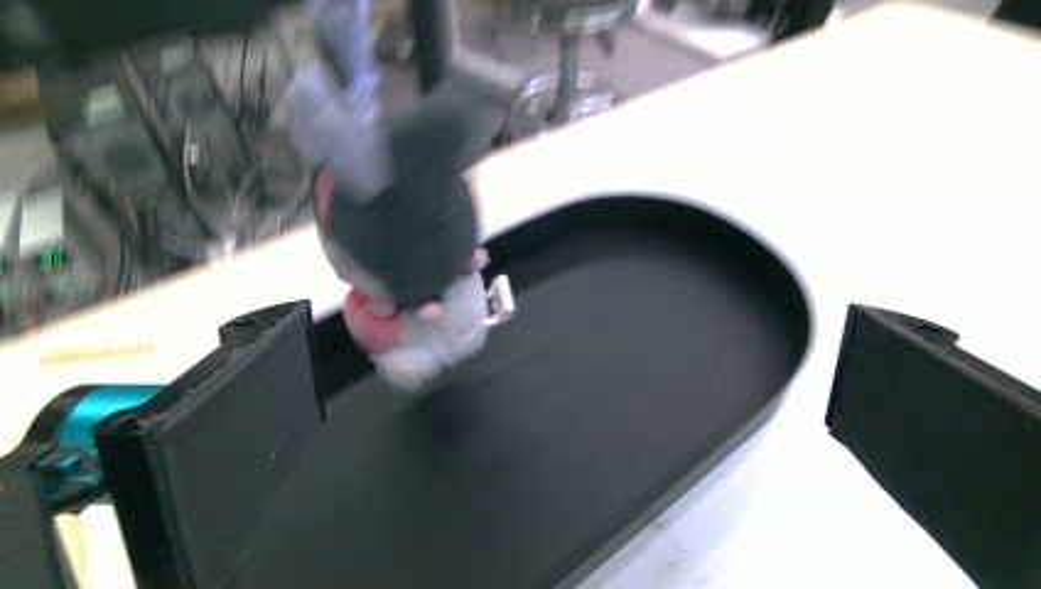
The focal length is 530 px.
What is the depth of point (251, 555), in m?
0.205
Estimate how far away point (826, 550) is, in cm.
20.4
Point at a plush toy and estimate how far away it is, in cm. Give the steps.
Location: (396, 217)
Edge pixels: (315, 199), (467, 186)
Span in pixels = √((467 - 315)² + (199 - 186)²) = 153 px
Physical span ≈ 4.7 cm
Distance = focal length · physical span / span in pixels = 530 · 4.7 / 153 = 16.3 cm
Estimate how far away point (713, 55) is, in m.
2.024
